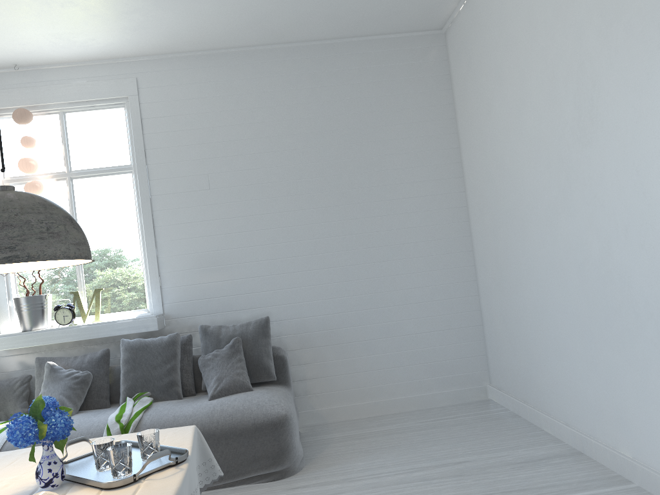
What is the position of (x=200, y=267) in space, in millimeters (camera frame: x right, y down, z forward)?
(-1231, 88, 5444)

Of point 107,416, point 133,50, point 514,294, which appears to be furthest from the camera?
point 133,50

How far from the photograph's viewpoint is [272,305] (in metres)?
5.49

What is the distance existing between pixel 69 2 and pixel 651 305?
4452 mm

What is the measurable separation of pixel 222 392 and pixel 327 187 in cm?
221

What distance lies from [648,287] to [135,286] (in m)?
4.31

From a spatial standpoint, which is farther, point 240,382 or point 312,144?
point 312,144

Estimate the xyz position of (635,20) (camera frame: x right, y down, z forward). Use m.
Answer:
(1.52, -1.18, 2.84)

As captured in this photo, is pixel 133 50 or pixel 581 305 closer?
pixel 581 305

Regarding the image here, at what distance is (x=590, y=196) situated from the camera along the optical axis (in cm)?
344

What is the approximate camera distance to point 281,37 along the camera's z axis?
540 centimetres

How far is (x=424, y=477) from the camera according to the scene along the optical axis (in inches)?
149

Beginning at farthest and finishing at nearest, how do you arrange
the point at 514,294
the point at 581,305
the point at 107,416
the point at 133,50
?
the point at 133,50, the point at 514,294, the point at 107,416, the point at 581,305

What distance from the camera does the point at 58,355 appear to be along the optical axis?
209 inches

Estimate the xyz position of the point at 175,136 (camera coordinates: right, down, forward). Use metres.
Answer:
(-1.48, -1.16, 5.47)

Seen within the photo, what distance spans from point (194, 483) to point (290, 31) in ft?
13.8

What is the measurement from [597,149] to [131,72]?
4.21m

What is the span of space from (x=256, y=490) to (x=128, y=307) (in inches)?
93.3

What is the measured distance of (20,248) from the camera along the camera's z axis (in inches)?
80.2

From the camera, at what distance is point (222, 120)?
18.1 feet

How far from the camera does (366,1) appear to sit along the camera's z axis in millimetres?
4889

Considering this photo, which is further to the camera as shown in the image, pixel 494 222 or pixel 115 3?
pixel 494 222

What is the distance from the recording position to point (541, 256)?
13.7 ft
